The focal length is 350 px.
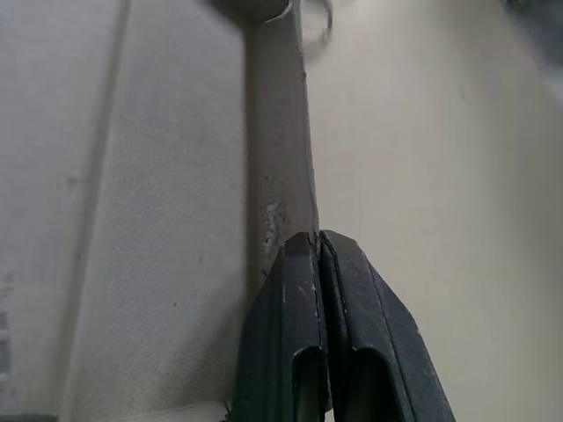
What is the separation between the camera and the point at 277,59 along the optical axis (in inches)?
5.15

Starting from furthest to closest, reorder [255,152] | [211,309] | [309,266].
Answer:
[255,152] → [211,309] → [309,266]

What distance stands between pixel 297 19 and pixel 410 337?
0.120m

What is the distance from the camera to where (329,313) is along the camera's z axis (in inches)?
2.75

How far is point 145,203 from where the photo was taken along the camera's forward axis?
92mm

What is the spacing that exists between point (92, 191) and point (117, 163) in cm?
1.0

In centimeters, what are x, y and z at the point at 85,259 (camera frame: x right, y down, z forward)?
(-4.4, 1.0, 7.7)

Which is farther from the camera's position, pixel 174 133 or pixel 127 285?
pixel 174 133

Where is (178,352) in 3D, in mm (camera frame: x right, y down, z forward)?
(-25, 34, 85)

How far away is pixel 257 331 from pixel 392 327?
24 mm

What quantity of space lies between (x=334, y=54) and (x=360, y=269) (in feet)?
0.453

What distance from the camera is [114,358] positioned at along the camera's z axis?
74 mm

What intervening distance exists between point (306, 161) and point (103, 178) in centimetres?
5.7

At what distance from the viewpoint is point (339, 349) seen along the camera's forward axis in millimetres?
62

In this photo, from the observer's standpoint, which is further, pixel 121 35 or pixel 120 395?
pixel 121 35

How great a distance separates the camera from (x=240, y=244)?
0.357 ft

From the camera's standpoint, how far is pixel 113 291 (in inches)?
3.09

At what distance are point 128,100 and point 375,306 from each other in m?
0.085

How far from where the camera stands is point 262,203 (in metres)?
0.114

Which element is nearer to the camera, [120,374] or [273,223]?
[120,374]

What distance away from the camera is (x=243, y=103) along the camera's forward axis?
127 mm

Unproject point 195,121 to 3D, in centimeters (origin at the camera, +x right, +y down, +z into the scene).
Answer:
(-2.7, -3.0, 11.2)

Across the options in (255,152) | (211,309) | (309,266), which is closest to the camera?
(309,266)
